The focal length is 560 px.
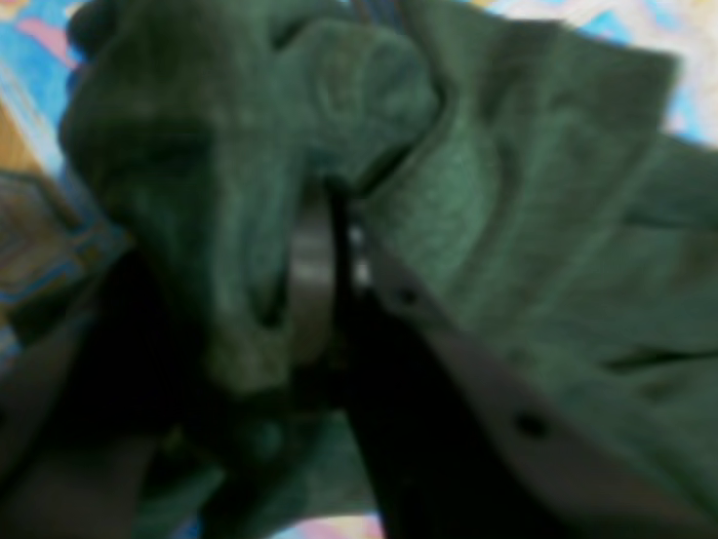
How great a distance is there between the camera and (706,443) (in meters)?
0.192

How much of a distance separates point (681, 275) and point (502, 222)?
0.061 m

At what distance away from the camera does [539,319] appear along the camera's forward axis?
170 millimetres

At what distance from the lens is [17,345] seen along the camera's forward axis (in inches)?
5.98

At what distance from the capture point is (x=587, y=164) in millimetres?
166

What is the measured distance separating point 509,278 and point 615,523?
0.367 feet

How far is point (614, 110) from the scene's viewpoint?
0.546 feet

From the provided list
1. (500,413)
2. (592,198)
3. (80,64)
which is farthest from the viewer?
(592,198)

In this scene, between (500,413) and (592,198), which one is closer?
(500,413)

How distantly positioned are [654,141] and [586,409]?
80 millimetres

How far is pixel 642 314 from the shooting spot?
18.0cm

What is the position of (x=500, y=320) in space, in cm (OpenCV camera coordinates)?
(3.9, 1.4, 16.7)

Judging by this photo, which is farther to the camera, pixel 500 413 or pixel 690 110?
pixel 690 110

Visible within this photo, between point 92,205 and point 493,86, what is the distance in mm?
116

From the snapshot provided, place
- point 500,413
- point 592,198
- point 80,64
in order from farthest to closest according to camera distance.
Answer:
point 592,198 > point 80,64 > point 500,413

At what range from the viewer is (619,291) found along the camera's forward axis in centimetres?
17.6

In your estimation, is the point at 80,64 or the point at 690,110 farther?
the point at 690,110

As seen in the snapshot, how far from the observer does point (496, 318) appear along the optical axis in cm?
16.6

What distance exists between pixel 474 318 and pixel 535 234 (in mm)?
29

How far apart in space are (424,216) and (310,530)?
0.110m

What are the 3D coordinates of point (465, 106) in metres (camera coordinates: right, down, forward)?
(0.027, -0.042, 0.148)

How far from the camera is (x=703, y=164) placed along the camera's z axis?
17.8 cm

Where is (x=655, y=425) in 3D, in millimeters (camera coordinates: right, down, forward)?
(89, 47, 187)
